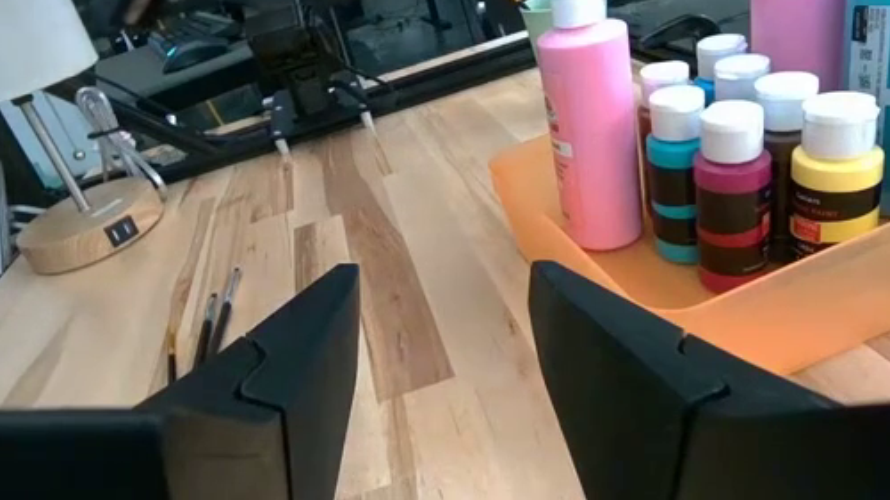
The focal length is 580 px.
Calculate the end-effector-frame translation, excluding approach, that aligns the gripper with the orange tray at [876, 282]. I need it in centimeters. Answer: 18.8 centimetres to the right and 6.6 centimetres down
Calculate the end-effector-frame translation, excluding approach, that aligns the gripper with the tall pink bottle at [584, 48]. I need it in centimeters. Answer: 8.8 centimetres to the right and 1.5 centimetres up
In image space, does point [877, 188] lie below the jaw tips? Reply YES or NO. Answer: NO
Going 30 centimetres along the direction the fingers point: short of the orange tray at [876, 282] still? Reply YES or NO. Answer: NO
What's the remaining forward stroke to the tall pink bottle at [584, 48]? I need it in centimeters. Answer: ~21.6 centimetres
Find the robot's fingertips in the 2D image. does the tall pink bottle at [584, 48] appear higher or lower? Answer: higher
